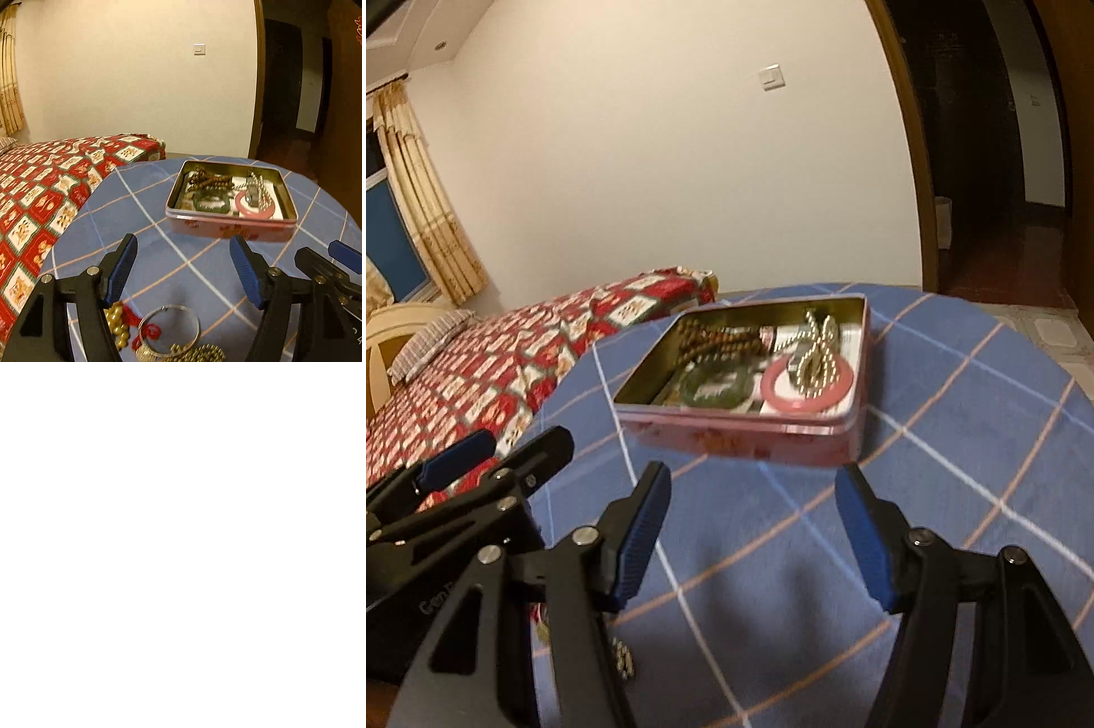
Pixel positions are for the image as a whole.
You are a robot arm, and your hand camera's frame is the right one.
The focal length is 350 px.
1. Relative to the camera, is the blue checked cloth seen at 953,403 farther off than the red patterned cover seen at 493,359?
No
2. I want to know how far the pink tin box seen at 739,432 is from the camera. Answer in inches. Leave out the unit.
8.8
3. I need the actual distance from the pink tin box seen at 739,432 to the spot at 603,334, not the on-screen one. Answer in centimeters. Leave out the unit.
39.1
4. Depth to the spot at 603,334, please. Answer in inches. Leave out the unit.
21.2
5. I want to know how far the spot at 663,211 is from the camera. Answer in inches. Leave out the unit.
59.8
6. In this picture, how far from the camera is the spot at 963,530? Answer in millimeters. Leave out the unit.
143
